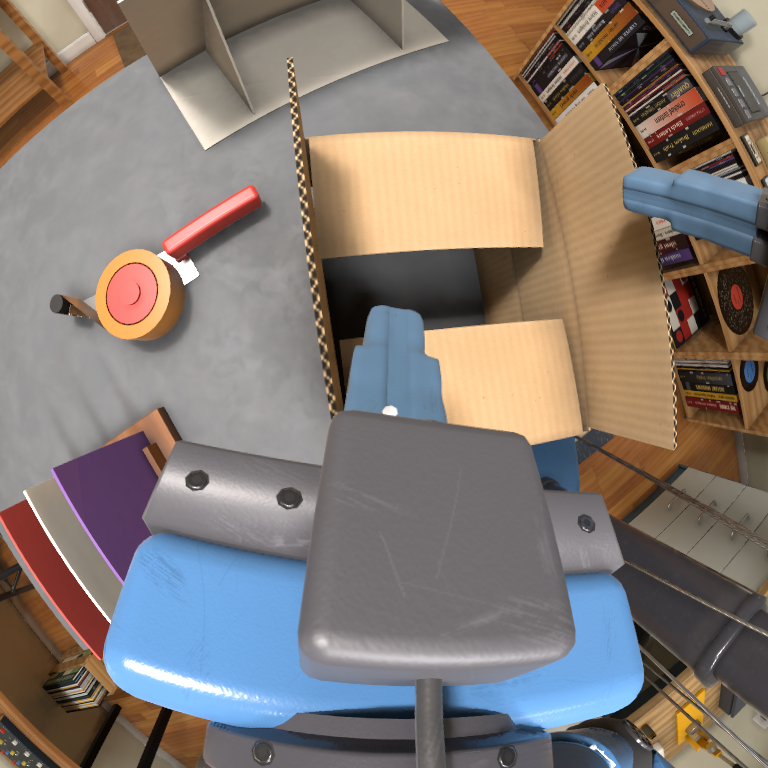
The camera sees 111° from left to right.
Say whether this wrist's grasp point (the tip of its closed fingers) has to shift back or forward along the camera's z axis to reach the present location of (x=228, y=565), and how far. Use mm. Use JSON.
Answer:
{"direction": "back", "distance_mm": 103}

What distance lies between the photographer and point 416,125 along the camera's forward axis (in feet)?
1.538

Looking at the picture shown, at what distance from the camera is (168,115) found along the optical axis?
1.388ft

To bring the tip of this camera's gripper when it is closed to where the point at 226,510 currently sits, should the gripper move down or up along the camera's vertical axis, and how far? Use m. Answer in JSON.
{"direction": "down", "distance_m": 0.041}

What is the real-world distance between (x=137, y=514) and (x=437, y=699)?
16.09 inches

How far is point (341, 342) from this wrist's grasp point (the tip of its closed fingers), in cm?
14.7

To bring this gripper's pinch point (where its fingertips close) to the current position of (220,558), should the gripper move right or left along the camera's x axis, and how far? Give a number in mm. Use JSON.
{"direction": "left", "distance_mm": 29}

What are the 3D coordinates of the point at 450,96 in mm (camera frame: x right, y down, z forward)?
(98, -425, 471)

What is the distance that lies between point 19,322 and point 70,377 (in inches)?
5.62

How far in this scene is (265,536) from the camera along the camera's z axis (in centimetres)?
6.1

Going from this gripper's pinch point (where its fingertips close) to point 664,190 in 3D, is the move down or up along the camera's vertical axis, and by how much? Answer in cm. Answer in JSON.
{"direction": "up", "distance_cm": 7.5}

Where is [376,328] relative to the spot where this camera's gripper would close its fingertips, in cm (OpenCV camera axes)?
(-0.5, 0.0, -2.4)

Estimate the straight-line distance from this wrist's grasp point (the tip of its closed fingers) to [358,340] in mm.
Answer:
146

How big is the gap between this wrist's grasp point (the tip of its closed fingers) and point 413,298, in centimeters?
34.0

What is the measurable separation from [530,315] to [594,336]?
4.17 inches

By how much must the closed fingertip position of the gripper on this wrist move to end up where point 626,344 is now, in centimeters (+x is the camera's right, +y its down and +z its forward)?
(16.9, -0.9, 8.5)

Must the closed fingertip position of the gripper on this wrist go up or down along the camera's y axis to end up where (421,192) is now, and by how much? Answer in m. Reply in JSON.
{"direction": "up", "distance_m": 0.135}

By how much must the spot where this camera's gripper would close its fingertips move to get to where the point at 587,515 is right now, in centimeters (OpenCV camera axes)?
(4.1, 4.7, -8.3)

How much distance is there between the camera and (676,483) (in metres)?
1.439

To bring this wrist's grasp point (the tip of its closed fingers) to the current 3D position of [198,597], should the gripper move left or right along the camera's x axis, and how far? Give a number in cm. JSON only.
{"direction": "left", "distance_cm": 3.1}
